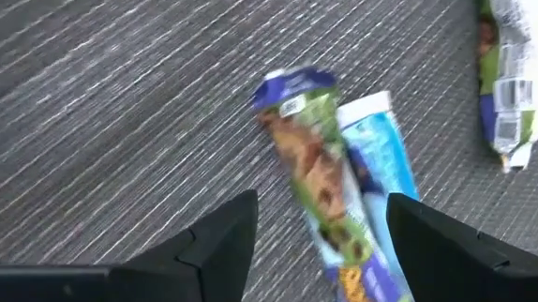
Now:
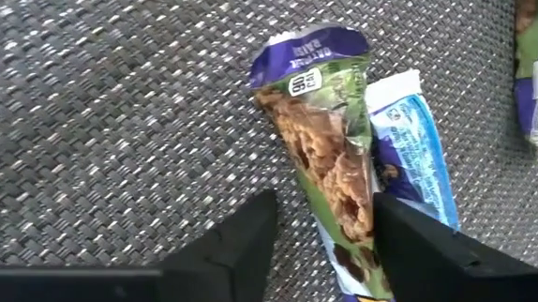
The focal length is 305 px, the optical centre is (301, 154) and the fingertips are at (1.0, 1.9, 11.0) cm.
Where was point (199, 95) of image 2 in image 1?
[215, 115]
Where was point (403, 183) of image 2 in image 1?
[370, 181]
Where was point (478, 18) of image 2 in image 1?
[442, 46]
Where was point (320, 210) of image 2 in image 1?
[305, 199]
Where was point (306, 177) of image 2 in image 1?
[295, 175]
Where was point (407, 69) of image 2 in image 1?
[378, 91]
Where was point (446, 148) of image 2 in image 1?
[416, 154]
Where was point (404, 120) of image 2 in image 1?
[369, 133]
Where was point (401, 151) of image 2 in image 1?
[366, 156]
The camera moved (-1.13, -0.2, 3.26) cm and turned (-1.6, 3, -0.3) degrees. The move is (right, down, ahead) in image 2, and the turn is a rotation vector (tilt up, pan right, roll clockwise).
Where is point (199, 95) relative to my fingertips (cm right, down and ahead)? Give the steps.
In image 1: (215, 115)
Lens distortion: small
Corrected for the turn = (215, 115) rotated by (1.6, -3, 0.3) degrees = (197, 105)
Shift in y = 105 - 95 = 10 px
Pixels from centre = 105 - 154 = -49 px
Depth = (focal length × move down - pixels from centre × move ahead) / shift = (305 × (-0.2) - (-49) × 3.26) / 10 = (-61 - (-159.74)) / 10 = 98.74 / 10 = 9.9 cm
Right of the camera = (x - centre x) × depth / focal length = (199 - 301) × 9.9 / 305 = -3.3 cm
Down from the camera = (y - centre y) × depth / focal length = (95 - 154) × 9.9 / 305 = -1.9 cm
From the fingertips = (right, down, depth) - fingertips = (-3.3, -1.9, 9.9) - (1.0, 1.9, 11.0) = (-4.3, -3.8, -1.1) cm
Between the fingers? no
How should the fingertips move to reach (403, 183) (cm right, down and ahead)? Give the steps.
In image 1: (370, 181)
Lens distortion: small
Corrected for the turn = (370, 181) rotated by (1.6, -3, 0.3) degrees = (353, 173)
Shift in x = 353 - 403 = -50 px
Pixels from centre = 353 - 301 = 52 px
Depth = (focal length × move right - pixels from centre × move ahead) / shift = (305 × (-1.13) - 52 × 3.26) / (-50) = (-344.65 - 169.52) / (-50) = -514.17 / (-50) = 10.3 cm
Right of the camera = (x - centre x) × depth / focal length = (403 - 301) × 10.3 / 305 = 3.4 cm
Down from the camera = (y - centre y) × depth / focal length = (183 - 154) × 10.3 / 305 = 1.0 cm
From the fingertips = (right, down, depth) - fingertips = (3.4, 1.0, 10.3) - (1.0, 1.9, 11.0) = (2.4, -0.9, -0.7) cm
Between the fingers? maybe
